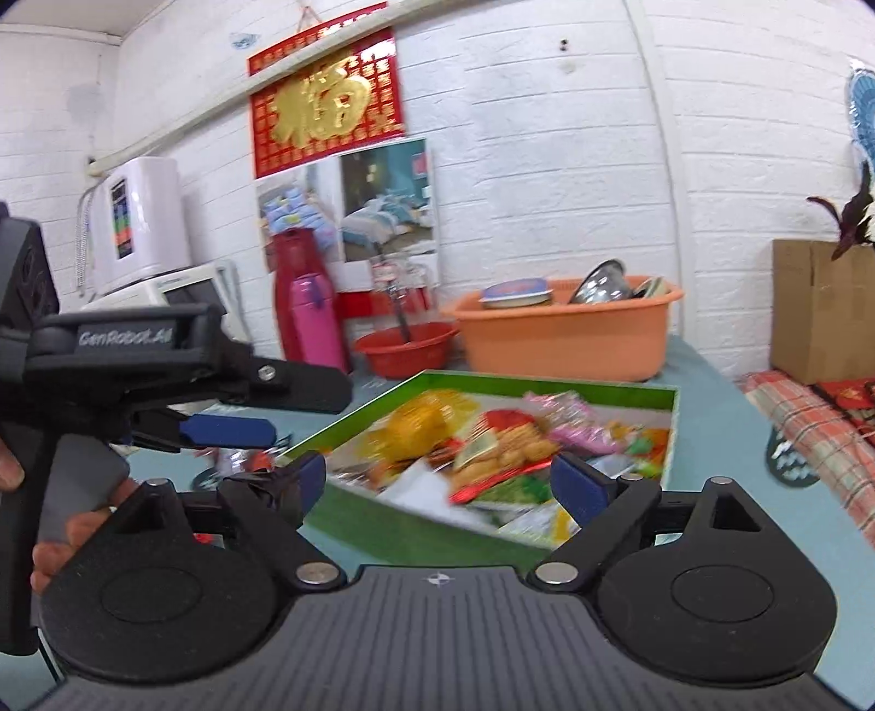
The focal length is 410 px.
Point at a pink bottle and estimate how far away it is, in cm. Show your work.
Pixel: (320, 339)
Edge pixels: (295, 328), (337, 320)
Apparent span = √((337 − 295)² + (328 − 320)²) = 43 px
True span ≈ 6.9 cm
Depth = focal length × true span ÷ apparent span = 410 × 6.9 ÷ 43 = 65.8 cm
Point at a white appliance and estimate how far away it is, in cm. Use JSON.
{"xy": [135, 213], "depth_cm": 66.4}
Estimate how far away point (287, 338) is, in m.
0.727
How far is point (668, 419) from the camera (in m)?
0.313
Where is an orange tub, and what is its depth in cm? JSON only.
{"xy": [618, 339], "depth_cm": 46.4}
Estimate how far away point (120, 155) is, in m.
0.798
